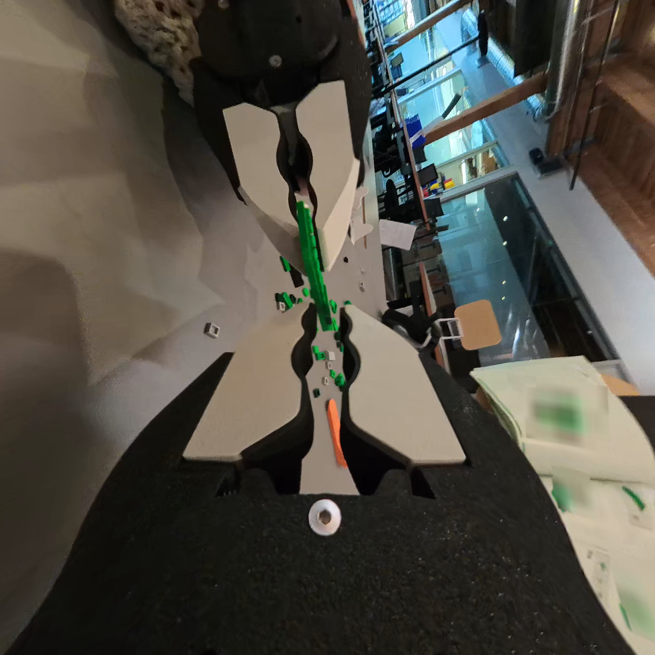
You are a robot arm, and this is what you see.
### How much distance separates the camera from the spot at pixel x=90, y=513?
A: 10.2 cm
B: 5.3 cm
B

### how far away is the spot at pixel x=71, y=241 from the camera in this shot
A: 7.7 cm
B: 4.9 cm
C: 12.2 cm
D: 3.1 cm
C

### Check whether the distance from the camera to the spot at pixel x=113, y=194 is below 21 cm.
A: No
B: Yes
B

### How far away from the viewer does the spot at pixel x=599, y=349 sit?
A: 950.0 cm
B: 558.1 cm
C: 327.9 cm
C

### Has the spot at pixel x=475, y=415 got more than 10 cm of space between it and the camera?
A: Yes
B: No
B

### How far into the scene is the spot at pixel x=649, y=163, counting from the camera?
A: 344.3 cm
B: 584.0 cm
A

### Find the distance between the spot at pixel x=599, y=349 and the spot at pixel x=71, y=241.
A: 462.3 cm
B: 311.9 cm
A

